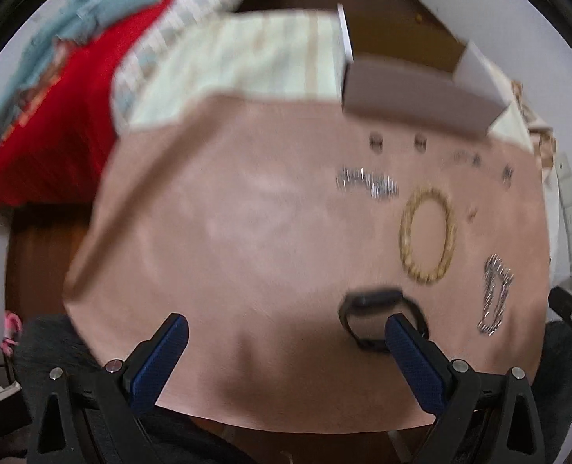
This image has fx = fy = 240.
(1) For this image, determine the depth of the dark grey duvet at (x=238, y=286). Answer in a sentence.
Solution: I'd need a view that shows the dark grey duvet, and this one doesn't.
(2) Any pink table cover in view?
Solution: Yes.
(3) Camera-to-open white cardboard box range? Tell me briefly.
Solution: That's 17.9cm.
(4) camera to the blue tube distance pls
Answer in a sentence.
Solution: I can't tell, because I don't see any blue tube.
